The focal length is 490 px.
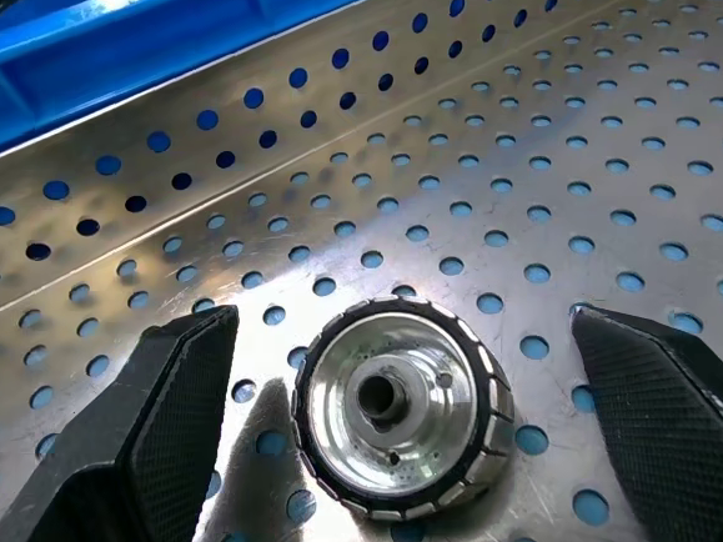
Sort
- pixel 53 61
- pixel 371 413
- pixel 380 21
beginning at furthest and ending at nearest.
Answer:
pixel 380 21 > pixel 53 61 > pixel 371 413

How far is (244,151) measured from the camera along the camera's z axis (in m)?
0.149

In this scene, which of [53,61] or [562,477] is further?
[53,61]

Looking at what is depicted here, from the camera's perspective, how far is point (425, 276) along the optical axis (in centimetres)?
12.6

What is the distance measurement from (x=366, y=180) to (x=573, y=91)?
0.258 feet

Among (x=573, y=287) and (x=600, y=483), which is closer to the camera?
(x=600, y=483)

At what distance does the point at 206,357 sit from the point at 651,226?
0.372 feet

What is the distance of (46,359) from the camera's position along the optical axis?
4.80 inches

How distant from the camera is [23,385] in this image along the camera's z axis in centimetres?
11.8

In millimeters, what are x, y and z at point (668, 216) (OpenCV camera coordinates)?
(80, -14, 128)

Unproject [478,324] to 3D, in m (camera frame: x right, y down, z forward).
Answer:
(0.027, 0.013, 0.115)

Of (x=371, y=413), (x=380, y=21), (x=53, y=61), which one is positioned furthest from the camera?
(x=380, y=21)

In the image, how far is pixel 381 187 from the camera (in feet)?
0.487

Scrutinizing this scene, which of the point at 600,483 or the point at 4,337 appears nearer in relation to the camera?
the point at 600,483

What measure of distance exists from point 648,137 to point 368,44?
0.292ft

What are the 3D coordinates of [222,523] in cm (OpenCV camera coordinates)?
(-2.7, 4.9, 9.3)

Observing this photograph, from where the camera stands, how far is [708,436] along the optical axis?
0.065 meters

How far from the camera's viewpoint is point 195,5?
12.3 centimetres

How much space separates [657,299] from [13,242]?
163 mm

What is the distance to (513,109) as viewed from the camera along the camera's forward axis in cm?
16.4

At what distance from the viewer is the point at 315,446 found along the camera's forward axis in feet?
0.289

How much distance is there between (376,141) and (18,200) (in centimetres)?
10.5

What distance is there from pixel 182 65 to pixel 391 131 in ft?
0.222
